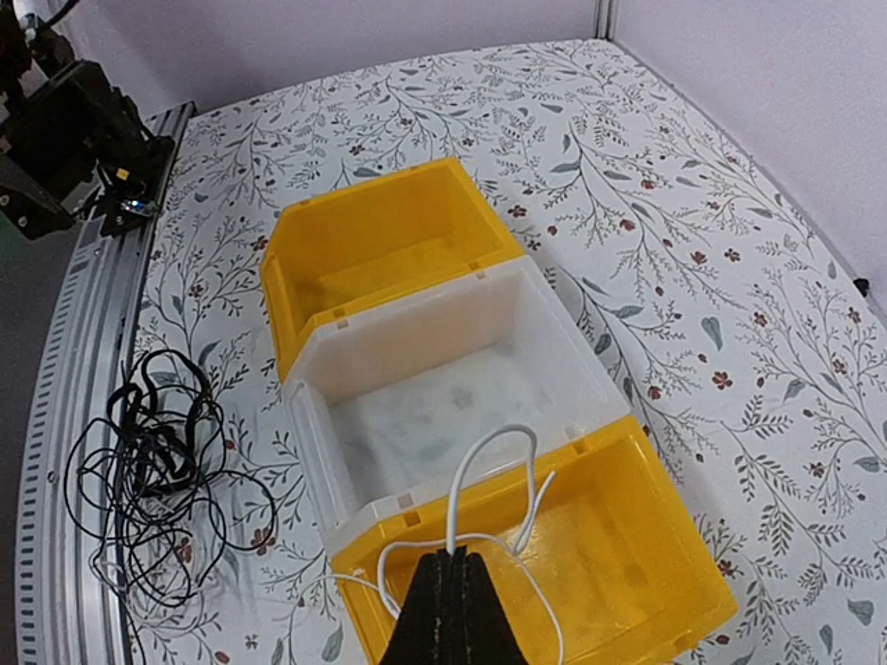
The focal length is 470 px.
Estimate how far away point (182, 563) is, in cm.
26.5
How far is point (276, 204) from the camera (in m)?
0.46
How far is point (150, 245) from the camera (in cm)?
44.9
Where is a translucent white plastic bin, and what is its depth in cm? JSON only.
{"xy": [398, 384], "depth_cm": 33.3}
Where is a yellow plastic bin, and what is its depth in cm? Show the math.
Pixel: (355, 248)
Edges: (267, 304), (478, 192)
Size in the image = √((478 − 267)² + (304 − 192)²) = 239 px
Physical size ≈ 17.7 cm
Distance from the camera = focal length × physical size ÷ size in the image = 470 × 17.7 ÷ 239 = 34.8 cm
